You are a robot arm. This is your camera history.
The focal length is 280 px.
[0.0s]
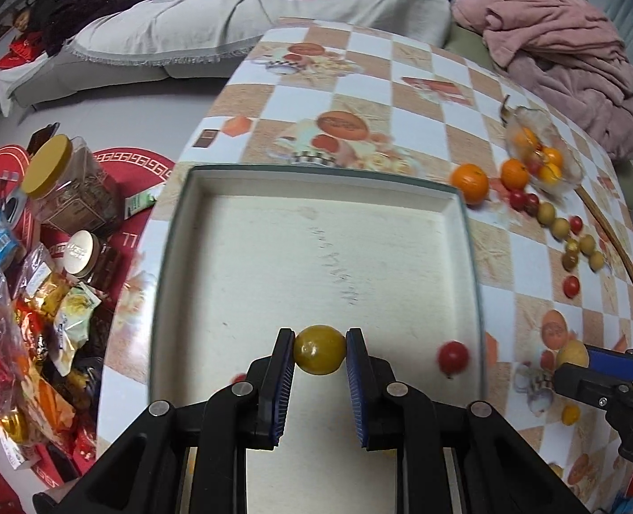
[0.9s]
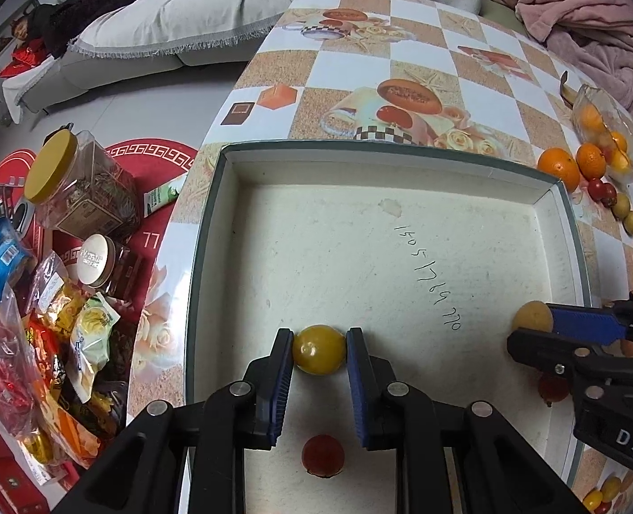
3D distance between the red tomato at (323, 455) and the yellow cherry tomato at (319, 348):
0.049 metres
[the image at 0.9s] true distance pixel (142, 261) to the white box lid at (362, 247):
0.349 metres
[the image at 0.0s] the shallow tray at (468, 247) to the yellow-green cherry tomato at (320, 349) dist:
0.142 metres
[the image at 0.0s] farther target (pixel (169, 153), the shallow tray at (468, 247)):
Pixel (169, 153)
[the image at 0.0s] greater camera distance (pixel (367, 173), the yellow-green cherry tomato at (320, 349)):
Pixel (367, 173)
